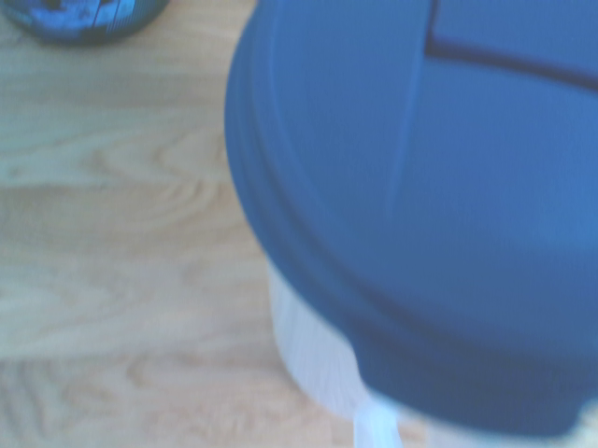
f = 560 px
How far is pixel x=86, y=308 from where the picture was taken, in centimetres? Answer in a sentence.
Pixel x=86, y=308 is at a depth of 32.6cm.
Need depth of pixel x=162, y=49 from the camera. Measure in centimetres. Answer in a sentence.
The range from the camera to pixel x=162, y=49 is 40.2cm.
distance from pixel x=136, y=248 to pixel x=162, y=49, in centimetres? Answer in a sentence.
A string stretched from pixel x=136, y=248 to pixel x=162, y=49 would measure 15.1cm.
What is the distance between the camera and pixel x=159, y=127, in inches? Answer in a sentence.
The depth of pixel x=159, y=127 is 14.8in.
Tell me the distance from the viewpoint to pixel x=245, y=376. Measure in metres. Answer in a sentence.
In this image, the depth of pixel x=245, y=376 is roughly 0.315m.
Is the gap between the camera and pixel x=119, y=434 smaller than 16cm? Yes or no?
No.
